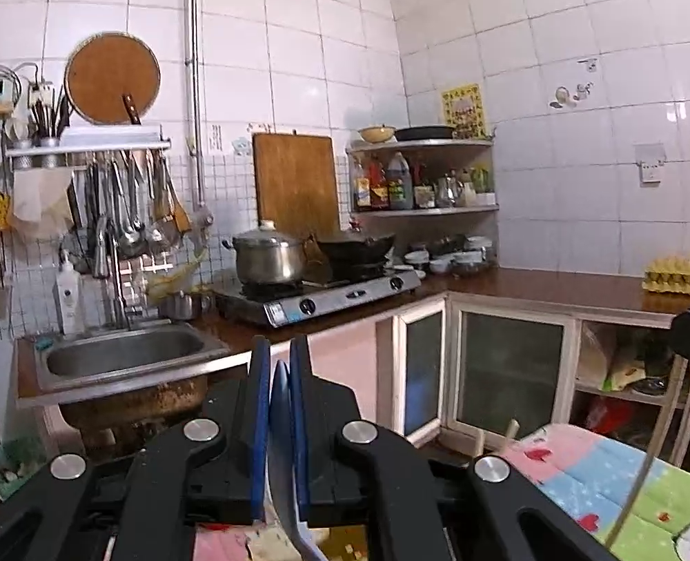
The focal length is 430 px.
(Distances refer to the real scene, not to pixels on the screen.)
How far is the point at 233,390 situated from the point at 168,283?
148.8cm

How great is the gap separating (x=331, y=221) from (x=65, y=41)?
55.27 inches

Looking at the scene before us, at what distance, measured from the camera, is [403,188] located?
2043 mm

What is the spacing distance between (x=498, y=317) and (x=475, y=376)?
28.9 cm

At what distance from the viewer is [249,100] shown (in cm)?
166.8

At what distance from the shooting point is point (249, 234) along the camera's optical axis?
1.38 metres

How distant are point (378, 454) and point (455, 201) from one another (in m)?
2.02

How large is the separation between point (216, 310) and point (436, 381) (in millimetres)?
944

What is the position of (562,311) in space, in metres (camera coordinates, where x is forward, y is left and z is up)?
(1.353, -0.762, -0.120)

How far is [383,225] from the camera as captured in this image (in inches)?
86.48

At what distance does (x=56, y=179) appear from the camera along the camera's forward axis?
1.08m

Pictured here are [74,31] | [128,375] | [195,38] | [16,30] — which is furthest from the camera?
[195,38]

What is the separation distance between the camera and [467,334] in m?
1.69

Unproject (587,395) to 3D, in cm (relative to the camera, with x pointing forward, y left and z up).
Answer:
(145.4, -97.4, -46.6)

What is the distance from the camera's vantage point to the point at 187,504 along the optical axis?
0.212 feet

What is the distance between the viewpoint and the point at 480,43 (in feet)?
6.32

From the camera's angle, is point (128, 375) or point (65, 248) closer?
point (128, 375)

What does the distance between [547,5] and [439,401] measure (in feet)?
6.31

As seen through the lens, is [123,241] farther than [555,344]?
No

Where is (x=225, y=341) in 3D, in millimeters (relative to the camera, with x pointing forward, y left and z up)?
(1182, 336, -179)

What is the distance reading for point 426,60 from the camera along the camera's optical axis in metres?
2.19

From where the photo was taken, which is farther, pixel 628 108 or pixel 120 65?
pixel 628 108

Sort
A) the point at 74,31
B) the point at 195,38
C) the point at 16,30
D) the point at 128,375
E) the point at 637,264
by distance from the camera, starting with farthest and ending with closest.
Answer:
the point at 637,264 > the point at 195,38 > the point at 74,31 > the point at 16,30 > the point at 128,375
